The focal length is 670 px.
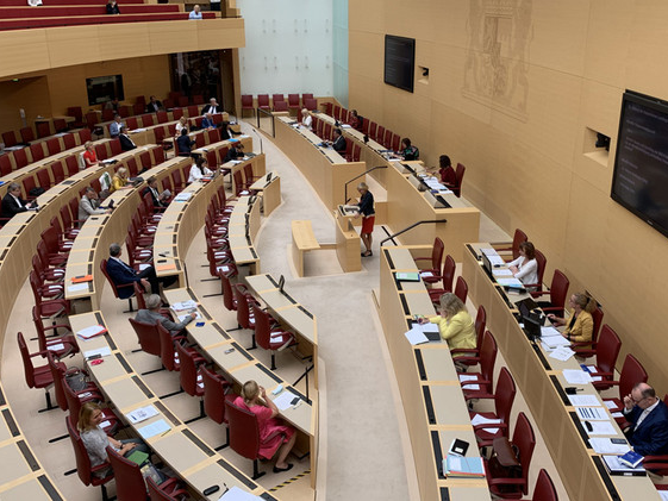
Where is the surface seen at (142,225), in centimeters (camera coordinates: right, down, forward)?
(-352, -46, 1246)

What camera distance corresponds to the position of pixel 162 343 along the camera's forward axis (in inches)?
306

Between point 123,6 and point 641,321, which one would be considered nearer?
point 641,321

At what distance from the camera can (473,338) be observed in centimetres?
725

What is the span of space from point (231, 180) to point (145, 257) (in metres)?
5.01

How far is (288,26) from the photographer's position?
2462 cm

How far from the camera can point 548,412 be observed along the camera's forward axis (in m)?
6.35

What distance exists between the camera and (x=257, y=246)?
12864mm

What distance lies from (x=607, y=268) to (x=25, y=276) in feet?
28.2

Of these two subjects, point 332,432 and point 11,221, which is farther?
point 11,221

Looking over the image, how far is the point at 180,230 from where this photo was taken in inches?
465

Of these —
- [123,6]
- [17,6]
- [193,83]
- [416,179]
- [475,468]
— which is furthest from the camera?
[193,83]

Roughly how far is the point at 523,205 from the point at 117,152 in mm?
10371

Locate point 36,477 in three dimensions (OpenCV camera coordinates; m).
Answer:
(-2.38, 1.82, 5.43)

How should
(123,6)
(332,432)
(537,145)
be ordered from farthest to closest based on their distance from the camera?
1. (123,6)
2. (537,145)
3. (332,432)

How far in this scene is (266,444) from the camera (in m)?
6.36

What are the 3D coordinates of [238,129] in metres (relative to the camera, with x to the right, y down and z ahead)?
(-2.91, -3.72, 20.70)

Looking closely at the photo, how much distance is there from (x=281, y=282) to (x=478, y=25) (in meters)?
6.99

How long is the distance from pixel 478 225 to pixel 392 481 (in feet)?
18.0

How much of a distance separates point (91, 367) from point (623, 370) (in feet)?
17.7

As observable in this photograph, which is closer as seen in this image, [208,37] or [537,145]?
[537,145]

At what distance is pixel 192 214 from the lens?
13002 millimetres

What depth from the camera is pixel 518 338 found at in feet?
24.1
